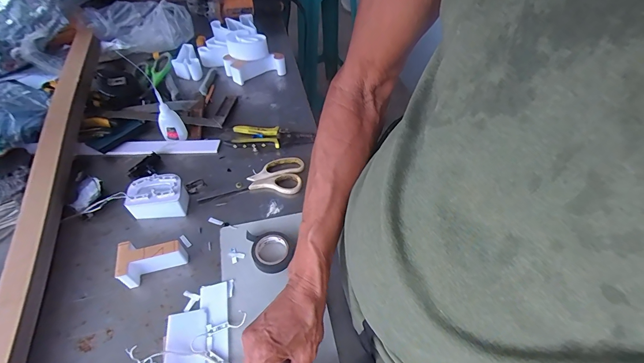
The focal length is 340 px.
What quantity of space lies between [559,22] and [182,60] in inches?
30.79

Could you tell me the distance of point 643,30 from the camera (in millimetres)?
131

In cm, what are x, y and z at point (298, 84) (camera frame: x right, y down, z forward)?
(-5.5, -22.9, 80.0)

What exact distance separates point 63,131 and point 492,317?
75.5 centimetres

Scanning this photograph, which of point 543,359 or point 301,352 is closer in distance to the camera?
point 543,359

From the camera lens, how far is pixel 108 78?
0.710m

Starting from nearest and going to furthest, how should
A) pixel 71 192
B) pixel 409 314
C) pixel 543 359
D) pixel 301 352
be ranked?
1. pixel 543 359
2. pixel 409 314
3. pixel 301 352
4. pixel 71 192

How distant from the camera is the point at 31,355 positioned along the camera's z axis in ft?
1.392

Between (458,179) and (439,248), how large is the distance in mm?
53

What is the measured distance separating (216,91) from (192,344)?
1.773 feet

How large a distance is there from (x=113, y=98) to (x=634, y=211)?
2.676ft

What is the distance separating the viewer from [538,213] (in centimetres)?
19.9

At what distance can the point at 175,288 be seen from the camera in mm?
482

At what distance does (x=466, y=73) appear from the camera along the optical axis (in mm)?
212

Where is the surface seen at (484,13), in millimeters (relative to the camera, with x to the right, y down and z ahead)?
(91, -94, 189)

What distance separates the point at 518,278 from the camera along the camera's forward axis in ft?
0.727

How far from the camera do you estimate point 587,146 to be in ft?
0.535

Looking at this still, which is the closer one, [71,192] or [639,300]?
[639,300]

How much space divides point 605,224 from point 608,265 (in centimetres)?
2.9

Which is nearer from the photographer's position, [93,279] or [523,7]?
[523,7]

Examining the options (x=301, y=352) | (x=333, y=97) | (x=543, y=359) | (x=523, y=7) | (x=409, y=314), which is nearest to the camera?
(x=523, y=7)

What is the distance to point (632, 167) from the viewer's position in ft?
0.478

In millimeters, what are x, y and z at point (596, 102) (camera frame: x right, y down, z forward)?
(126, -36, 155)
